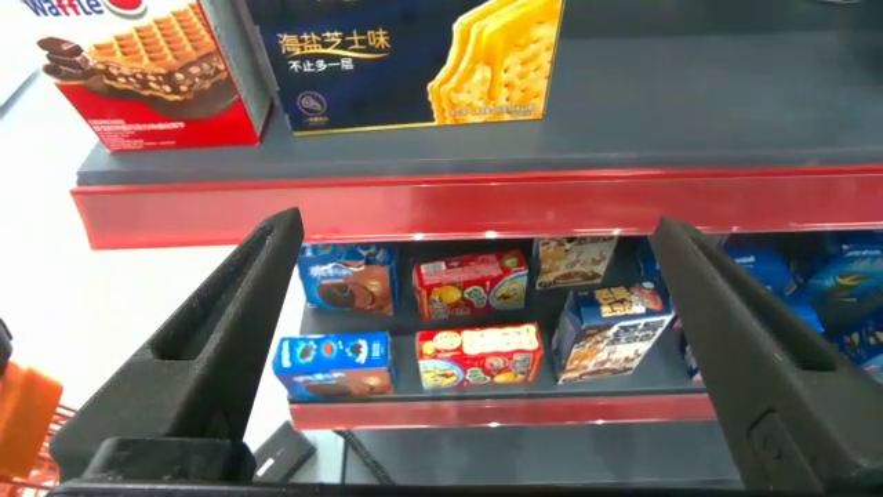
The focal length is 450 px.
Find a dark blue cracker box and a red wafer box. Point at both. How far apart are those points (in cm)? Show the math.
Dark blue cracker box: at (329, 366), depth ≈ 50.2 cm
Red wafer box: at (148, 61), depth ≈ 21.6 cm
Gap across the image ≈ 22.0 cm
Depth gap = 50.2 - 21.6 = 28.6 cm
Total distance = √(gap across the image² + depth gap²) = √(22.0² + 28.6²) = 36.1 cm
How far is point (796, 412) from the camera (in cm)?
7.4
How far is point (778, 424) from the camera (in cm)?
7.8
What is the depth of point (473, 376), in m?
0.55
